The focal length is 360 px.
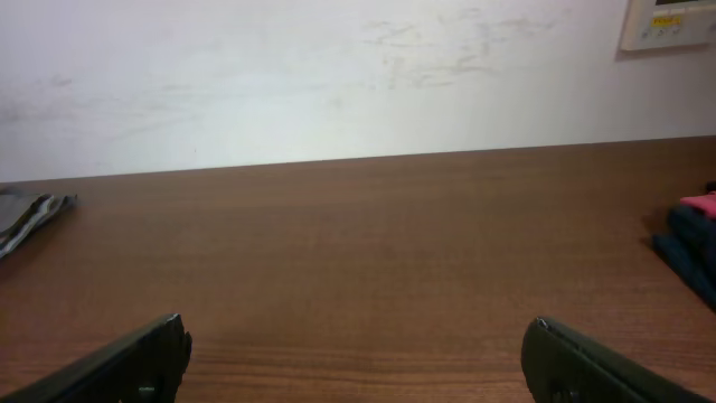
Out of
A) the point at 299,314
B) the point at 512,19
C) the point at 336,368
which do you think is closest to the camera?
the point at 336,368

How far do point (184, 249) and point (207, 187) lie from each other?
167mm

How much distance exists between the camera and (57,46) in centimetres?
56.6

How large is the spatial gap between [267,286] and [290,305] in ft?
0.13

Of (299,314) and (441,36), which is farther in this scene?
(441,36)

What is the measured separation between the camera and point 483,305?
0.32m

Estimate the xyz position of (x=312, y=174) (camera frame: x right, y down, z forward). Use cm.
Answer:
(-6.8, -4.3, 59.2)

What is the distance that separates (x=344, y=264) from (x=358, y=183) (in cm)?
18.8

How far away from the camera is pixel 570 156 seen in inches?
21.87

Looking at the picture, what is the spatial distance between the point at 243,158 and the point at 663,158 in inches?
25.80

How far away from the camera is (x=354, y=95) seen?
575mm

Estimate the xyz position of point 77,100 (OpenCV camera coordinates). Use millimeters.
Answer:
(-469, -170, 609)

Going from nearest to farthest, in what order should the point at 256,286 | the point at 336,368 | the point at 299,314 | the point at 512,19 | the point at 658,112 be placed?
the point at 336,368 → the point at 299,314 → the point at 256,286 → the point at 512,19 → the point at 658,112

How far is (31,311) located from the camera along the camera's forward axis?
1.213 ft

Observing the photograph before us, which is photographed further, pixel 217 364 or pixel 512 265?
pixel 512 265

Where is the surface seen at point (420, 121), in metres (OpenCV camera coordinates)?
(0.106, -0.128, 0.590)

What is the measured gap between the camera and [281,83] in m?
0.57

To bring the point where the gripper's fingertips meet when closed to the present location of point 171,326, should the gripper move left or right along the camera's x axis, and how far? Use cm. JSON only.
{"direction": "left", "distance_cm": 4.4}

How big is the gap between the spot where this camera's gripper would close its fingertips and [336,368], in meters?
0.21

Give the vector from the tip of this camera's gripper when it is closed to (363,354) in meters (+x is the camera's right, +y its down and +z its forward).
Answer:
(0.007, 0.087, 0.193)

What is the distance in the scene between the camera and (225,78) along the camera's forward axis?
1.887 feet

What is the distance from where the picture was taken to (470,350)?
0.28 m

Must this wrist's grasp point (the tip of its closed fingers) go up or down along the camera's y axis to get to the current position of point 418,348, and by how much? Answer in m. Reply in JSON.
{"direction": "down", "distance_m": 0.083}

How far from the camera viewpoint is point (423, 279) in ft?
1.17

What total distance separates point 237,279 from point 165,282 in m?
0.08

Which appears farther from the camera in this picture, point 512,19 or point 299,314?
point 512,19

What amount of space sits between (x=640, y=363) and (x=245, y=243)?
0.39 metres
